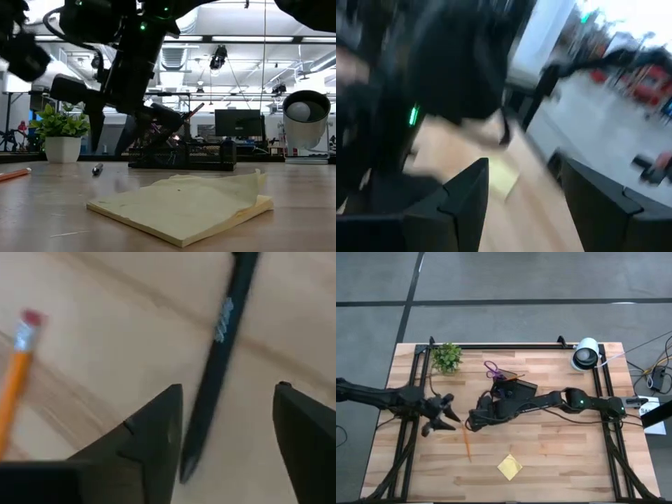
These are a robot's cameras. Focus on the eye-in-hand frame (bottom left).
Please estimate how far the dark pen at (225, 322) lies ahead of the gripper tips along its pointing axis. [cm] Roughly 4.0 centimeters.
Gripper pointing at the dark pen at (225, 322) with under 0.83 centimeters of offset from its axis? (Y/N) N
